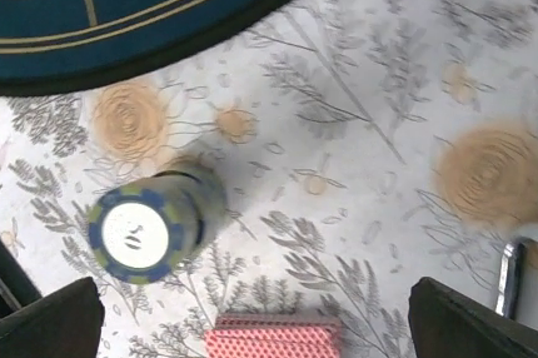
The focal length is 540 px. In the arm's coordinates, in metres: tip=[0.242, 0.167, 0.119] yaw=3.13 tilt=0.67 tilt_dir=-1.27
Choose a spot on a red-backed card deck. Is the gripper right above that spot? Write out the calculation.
Red-backed card deck: at (272, 351)
Spot straight below the gripper: (314, 204)
Gap right in the image ≈ -0.017 m
Gap up in the image ≈ -0.068 m
Image right, in the arm's axes = (cos(yaw), sin(yaw)) = (cos(3.13), sin(3.13)) = (-1.000, 0.012)
Image up, in the arm's axes = (-sin(yaw), cos(yaw)) = (-0.012, -1.000)
Move = gap right × image right + gap up × image up = -0.017 × (-1.000, 0.012) + (-0.068) × (-0.012, -1.000) = (0.018, 0.068) m
Target = tip + move = (0.242, 0.167) + (0.018, 0.068) = (0.260, 0.235) m
Distance to move = √(0.018² + 0.068²) = 0.070 m
Lined up (within 0.02 m)? 0.070 ≥ 0.02, so no
